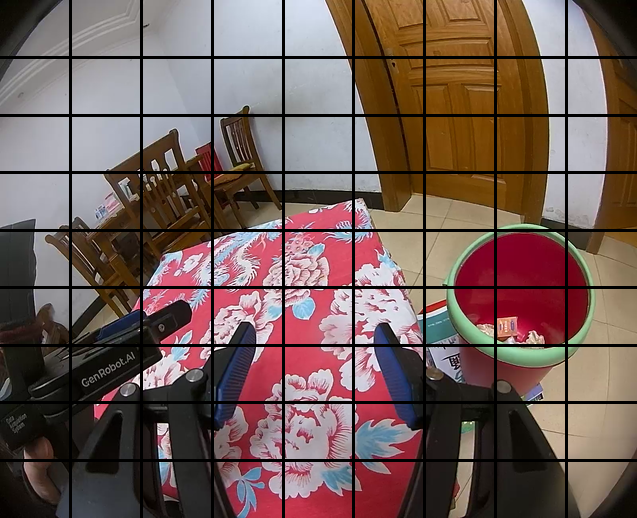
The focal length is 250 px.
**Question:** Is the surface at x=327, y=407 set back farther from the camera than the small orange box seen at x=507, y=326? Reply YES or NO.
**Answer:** NO

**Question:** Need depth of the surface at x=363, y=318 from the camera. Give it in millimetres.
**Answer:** 281

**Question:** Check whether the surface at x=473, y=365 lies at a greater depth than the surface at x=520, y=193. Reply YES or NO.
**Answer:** NO

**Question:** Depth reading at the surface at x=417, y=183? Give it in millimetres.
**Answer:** 1503

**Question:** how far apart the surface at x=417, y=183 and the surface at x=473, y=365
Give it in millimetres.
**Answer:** 1472

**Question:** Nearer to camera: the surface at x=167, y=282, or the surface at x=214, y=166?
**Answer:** surface at x=167, y=282

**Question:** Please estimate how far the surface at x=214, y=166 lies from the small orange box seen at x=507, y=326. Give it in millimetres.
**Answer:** 2496

